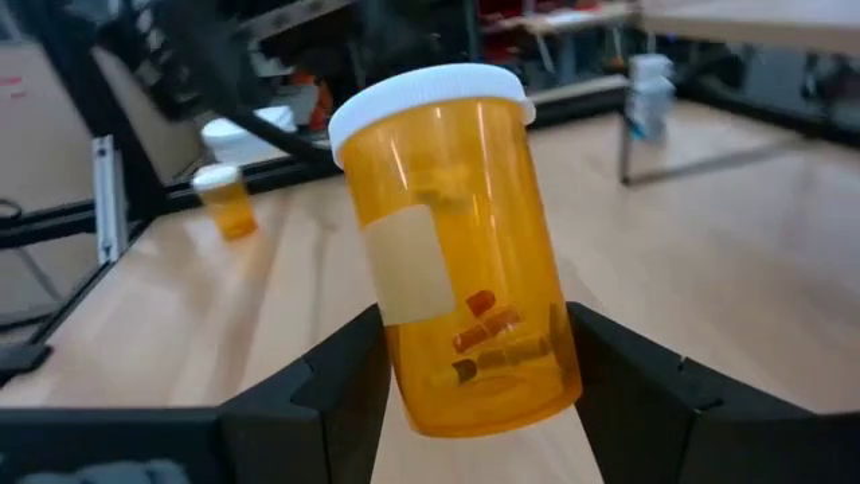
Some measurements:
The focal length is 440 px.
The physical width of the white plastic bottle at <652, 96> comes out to 45 millimeters.
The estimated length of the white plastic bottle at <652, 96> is 92 millimeters.
